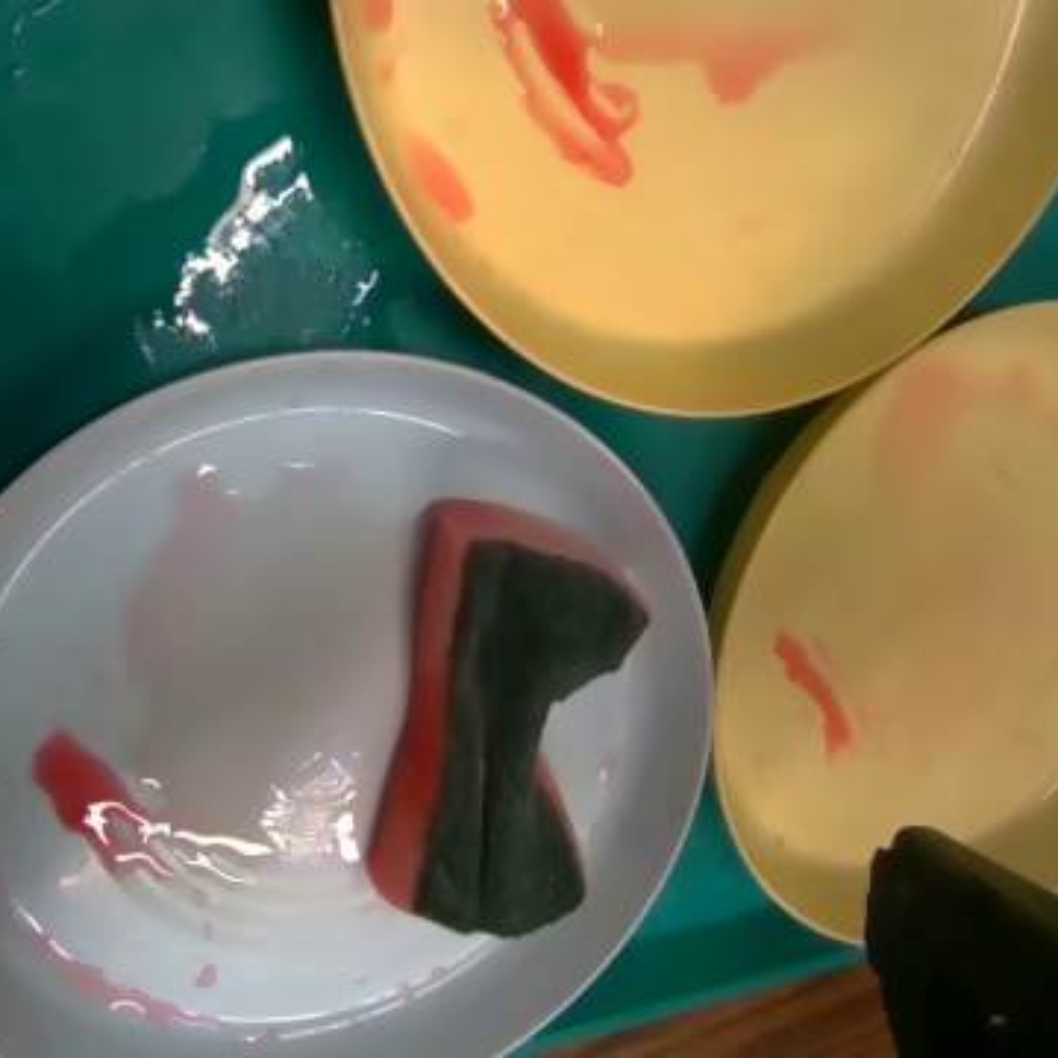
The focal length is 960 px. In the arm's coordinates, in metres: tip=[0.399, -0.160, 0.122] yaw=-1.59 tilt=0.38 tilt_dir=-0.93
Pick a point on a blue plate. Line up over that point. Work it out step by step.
Blue plate: at (207, 621)
Where the gripper would land: (241, 564)
Error right in the picture ≈ -0.008 m
Error up in the picture ≈ -0.013 m
Picture right, in the arm's axes = (cos(yaw), sin(yaw)) = (cos(-1.59), sin(-1.59)) = (-0.019, -1.000)
Picture up, in the arm's axes = (-sin(yaw), cos(yaw)) = (1.000, -0.019)
Move = error right × picture right + error up × picture up = -0.008 × (-0.019, -1.000) + (-0.013) × (1.000, -0.019) = (-0.013, 0.008) m
Goal = tip + move = (0.399, -0.160) + (-0.013, 0.008) = (0.386, -0.152) m
Length of the move = √((-0.013)² + 0.008²) = 0.015 m
Lined up before the move (within 0.02 m)? 0.015 < 0.02, so yes
